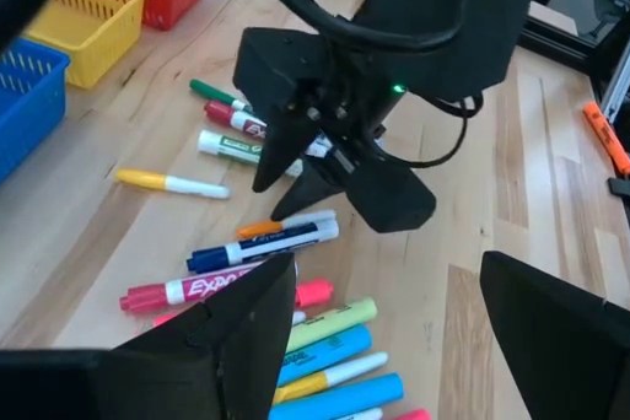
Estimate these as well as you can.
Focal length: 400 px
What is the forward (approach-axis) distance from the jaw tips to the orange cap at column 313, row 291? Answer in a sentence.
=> It's 6.5 in.
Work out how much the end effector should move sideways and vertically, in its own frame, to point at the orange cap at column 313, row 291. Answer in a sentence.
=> Shift 1.7 in to the left and 4.4 in down.
